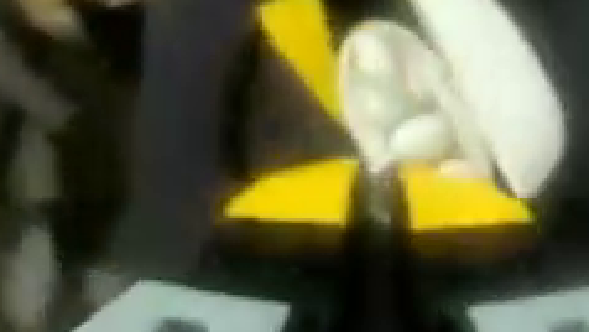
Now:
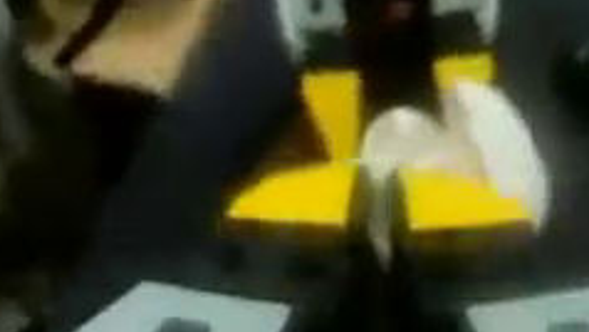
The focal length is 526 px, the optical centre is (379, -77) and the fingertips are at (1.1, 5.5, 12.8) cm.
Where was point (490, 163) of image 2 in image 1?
[480, 90]
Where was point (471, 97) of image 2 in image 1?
[447, 14]
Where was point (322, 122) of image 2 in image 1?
[290, 53]
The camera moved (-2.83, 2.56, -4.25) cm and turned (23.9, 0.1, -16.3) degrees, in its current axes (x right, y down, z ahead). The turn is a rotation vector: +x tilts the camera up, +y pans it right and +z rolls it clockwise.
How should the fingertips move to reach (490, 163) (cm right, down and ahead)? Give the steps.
In image 1: (480, 90)
Lens distortion: noticeable, but triangulation still works here
With the camera's turn undone = (480, 90) rotated by (-23.9, -0.1, 16.3) degrees = (405, 417)
Parallax in y = 417 - 163 = 254 px
Pixels from centre = 417 - (-77) = 494 px
Depth = (focal length * move down - pixels from centre * move ahead) / parallax = (526 * 2.56 - 494 * (-4.25)) / 254 = (1346.56 - (-2099.5)) / 254 = 3446.06 / 254 = 13.6 cm
Right of the camera: about 3.2 cm
Down from the camera: about 6.8 cm
From the fingertips = (right, down, depth) - fingertips = (3.2, 6.8, 13.6) - (1.1, 5.5, 12.8) = (2.1, 1.3, 0.8) cm
Is that point where the fingertips would close? maybe
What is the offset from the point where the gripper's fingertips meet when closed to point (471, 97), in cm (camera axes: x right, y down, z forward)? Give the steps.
In image 1: (447, 14)
Lens distortion: small
With the camera's turn undone = (447, 14) rotated by (-23.9, -0.1, 16.3) degrees = (390, 291)
Parallax in y = 291 - 97 = 194 px
Pixels from centre = 291 - (-77) = 368 px
Depth = (focal length * move down - pixels from centre * move ahead) / parallax = (526 * 2.56 - 368 * (-4.25)) / 194 = (1346.56 - (-1564)) / 194 = 2910.56 / 194 = 15.0 cm
Right of the camera: about 2.8 cm
Down from the camera: about 5.2 cm
From the fingertips = (right, down, depth) - fingertips = (2.8, 5.2, 15.0) - (1.1, 5.5, 12.8) = (1.7, -0.3, 2.2) cm
Is that point where the fingertips would close? no
